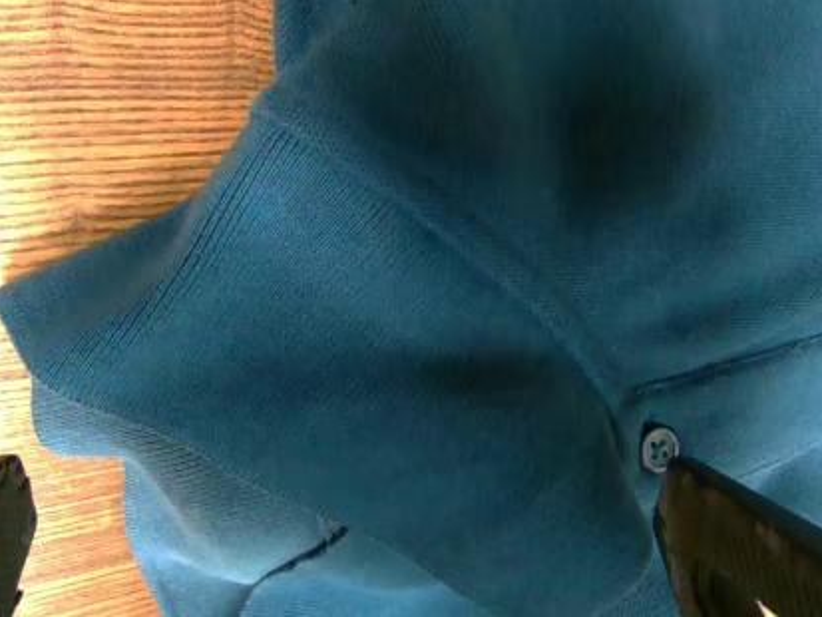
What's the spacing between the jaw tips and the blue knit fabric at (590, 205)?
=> 7.9 cm.
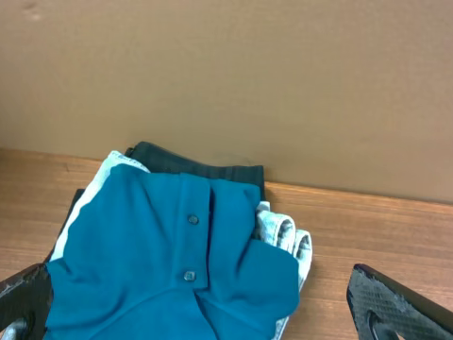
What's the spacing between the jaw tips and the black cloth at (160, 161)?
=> 37.2 cm.
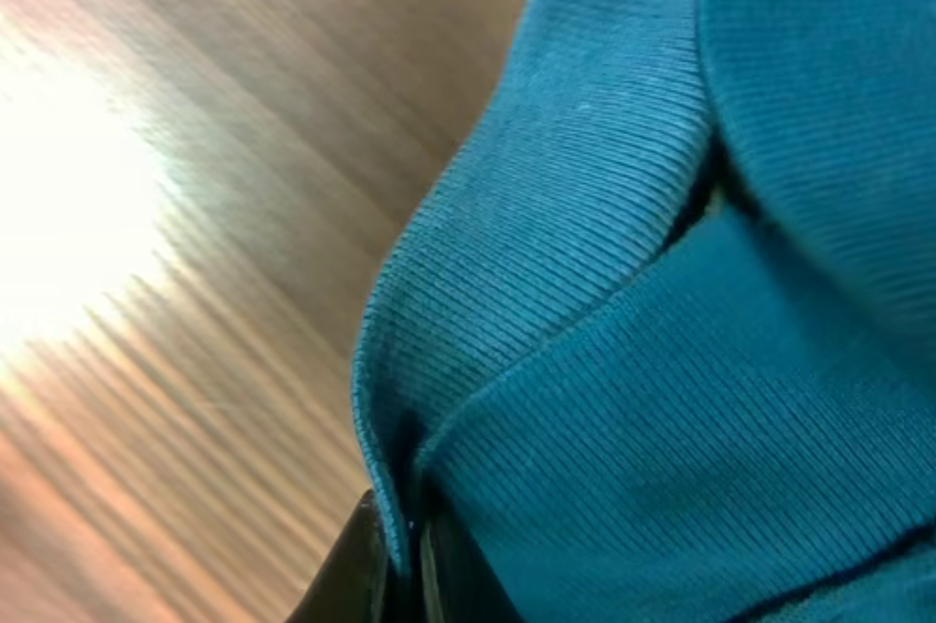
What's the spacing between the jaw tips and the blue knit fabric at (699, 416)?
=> 7.6 cm.
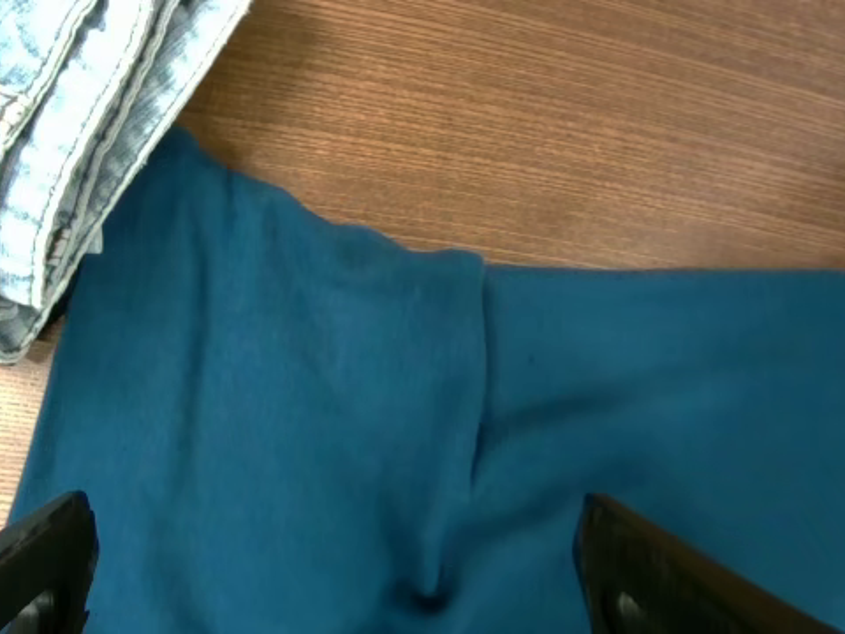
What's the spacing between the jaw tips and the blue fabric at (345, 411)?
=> 15.1 cm.
